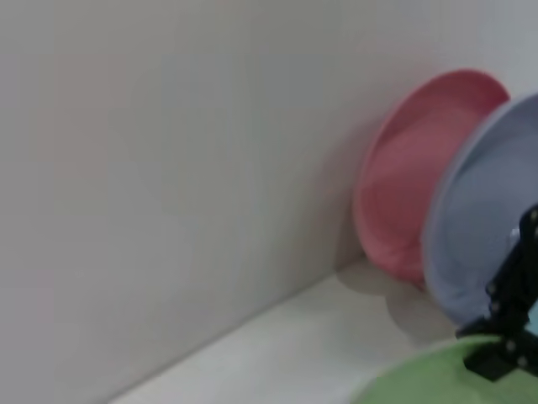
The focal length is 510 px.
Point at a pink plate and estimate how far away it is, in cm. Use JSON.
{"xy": [412, 168], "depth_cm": 45.7}
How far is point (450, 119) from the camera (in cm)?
44.6
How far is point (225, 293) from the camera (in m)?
0.454
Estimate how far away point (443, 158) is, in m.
0.463
